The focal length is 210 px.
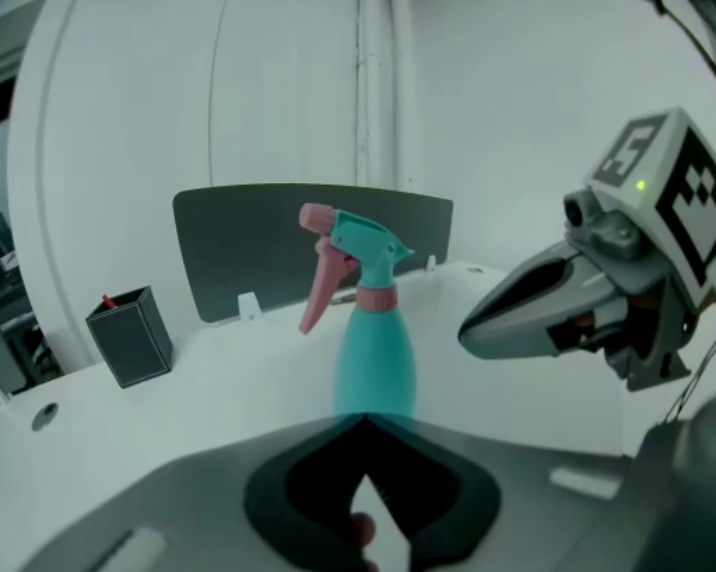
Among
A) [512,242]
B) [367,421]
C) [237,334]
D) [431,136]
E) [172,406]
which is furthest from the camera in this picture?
[431,136]

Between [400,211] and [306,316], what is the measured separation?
0.51 metres

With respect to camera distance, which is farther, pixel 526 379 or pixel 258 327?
pixel 258 327

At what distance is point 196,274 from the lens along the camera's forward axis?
1.014 ft

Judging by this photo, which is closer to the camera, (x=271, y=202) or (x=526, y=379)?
(x=526, y=379)

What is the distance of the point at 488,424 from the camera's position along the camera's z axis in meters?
0.18

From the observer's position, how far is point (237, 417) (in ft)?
0.62

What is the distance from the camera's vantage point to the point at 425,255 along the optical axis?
69.2cm

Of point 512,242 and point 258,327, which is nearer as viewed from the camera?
point 258,327

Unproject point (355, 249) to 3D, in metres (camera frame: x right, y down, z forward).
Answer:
(-0.001, -0.021, 0.122)

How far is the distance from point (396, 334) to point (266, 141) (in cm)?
67.1

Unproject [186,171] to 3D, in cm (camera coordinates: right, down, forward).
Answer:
(-43.1, -30.3, 42.1)

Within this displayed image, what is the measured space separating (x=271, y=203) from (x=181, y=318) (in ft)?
1.44

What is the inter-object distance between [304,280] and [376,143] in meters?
0.56

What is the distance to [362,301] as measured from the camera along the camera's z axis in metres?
0.14

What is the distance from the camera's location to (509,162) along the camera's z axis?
0.60 meters

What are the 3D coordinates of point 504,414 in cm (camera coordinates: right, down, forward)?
(17.3, 14.7, 19.1)

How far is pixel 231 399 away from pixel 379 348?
204 millimetres

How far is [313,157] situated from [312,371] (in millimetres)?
670

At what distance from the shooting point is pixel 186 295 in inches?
19.32

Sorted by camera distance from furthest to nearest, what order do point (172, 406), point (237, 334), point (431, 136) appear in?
point (431, 136) → point (237, 334) → point (172, 406)

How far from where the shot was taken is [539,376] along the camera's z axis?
238 mm

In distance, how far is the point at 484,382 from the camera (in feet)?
0.79
